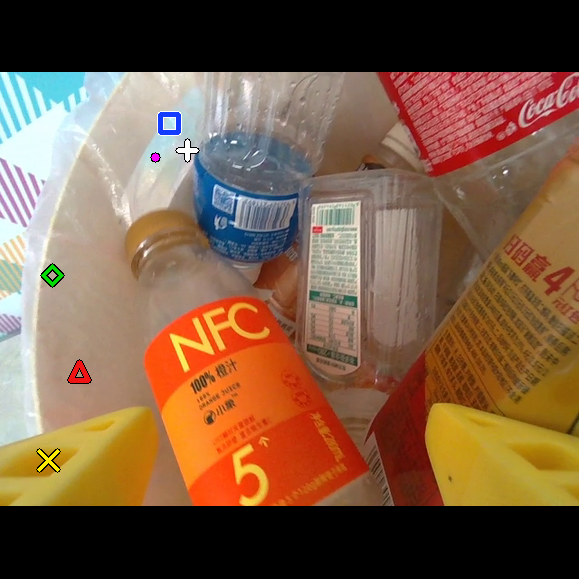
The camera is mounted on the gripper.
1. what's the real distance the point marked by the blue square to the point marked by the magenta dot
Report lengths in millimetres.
19
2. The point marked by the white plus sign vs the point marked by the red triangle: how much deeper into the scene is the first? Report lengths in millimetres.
30
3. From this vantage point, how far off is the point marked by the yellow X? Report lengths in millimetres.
70
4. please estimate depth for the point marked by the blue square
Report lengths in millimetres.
176
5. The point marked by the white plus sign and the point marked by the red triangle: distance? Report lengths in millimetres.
123
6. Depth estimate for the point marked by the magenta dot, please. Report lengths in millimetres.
183
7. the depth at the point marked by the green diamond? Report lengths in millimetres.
160
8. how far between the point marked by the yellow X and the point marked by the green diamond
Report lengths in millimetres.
115
